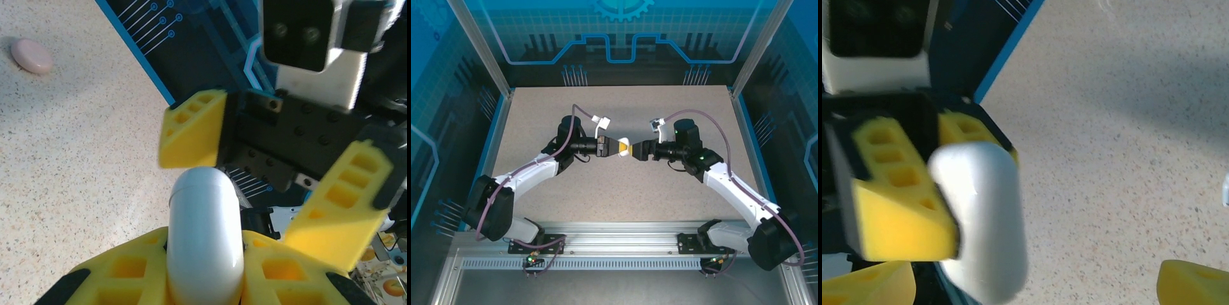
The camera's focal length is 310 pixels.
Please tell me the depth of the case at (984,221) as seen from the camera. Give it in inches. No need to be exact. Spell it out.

Four inches.

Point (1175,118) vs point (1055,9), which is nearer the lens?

Point (1175,118).

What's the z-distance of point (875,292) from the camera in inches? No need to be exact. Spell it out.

Three inches.

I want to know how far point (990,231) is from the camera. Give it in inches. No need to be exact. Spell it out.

Four inches.

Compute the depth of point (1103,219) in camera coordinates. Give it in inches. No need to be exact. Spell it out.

Fourteen inches.

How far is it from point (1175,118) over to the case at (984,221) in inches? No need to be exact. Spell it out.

Twelve inches.

